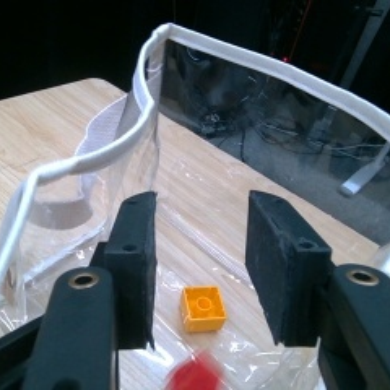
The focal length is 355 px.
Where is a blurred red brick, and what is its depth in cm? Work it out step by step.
Location: (192, 374)
Endpoints: (173, 370), (221, 370)
Size in the image = 221 - 173 = 48 px
Actual size ≈ 3.8 cm
Depth = focal length · actual size / size in the image = 355 · 3.8 / 48 = 28.1 cm
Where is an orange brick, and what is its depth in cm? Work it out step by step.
Location: (203, 311)
Endpoints: (203, 286), (203, 332)
Size in the image = 332 - 286 = 46 px
Actual size ≈ 3.7 cm
Depth = focal length · actual size / size in the image = 355 · 3.7 / 46 = 28.6 cm
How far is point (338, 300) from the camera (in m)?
0.064
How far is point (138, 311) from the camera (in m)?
0.073
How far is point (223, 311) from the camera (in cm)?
29.1
